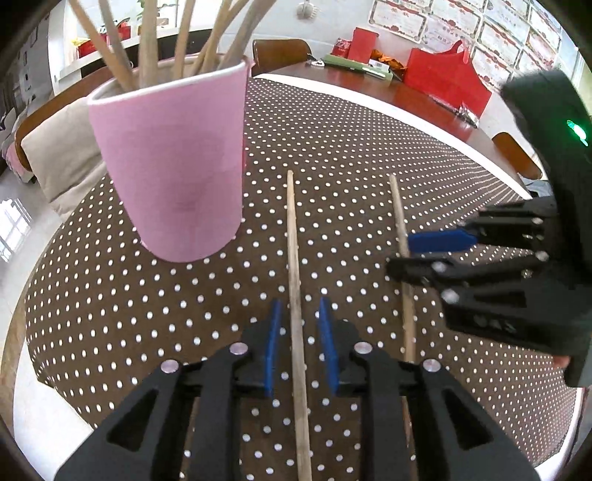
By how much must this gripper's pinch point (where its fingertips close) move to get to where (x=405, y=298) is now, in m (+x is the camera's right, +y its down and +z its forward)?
(0.074, 0.000, 0.010)

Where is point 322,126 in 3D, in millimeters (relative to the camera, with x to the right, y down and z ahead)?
(32, -152, 258)

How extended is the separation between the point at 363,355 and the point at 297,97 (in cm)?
37.2

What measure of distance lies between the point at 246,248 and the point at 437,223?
0.176 metres

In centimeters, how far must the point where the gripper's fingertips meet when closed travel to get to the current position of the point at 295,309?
0.6

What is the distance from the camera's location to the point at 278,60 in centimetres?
55.2

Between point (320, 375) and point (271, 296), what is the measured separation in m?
0.053

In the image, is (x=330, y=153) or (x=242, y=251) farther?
(x=330, y=153)

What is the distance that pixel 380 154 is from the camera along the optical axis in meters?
0.245

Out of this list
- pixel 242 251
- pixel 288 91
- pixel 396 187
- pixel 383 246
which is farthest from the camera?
pixel 288 91

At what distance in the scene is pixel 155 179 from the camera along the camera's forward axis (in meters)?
0.078

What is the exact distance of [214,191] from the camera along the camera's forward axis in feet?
0.336

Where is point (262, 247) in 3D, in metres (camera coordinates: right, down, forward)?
(-0.022, 0.000, 0.146)

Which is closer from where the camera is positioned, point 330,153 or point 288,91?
point 330,153

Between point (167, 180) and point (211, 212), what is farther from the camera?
point (211, 212)

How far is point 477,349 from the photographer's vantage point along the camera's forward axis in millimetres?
123

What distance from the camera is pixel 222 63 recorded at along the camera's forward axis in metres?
0.078

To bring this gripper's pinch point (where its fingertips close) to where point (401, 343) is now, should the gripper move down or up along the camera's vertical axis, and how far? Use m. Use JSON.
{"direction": "down", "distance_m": 0.025}

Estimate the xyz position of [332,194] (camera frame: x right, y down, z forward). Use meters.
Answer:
(0.030, -0.044, 0.186)

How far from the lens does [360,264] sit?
15.1cm

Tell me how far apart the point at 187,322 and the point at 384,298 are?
0.122 m

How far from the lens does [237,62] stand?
0.076 meters

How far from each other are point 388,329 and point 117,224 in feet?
0.685

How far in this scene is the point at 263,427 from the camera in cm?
8.7

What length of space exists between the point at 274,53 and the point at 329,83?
31.6 cm

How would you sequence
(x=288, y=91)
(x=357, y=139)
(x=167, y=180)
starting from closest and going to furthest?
1. (x=167, y=180)
2. (x=357, y=139)
3. (x=288, y=91)

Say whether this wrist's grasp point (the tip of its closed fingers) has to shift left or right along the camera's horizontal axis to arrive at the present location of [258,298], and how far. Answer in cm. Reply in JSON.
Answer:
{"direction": "left", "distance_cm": 2.2}
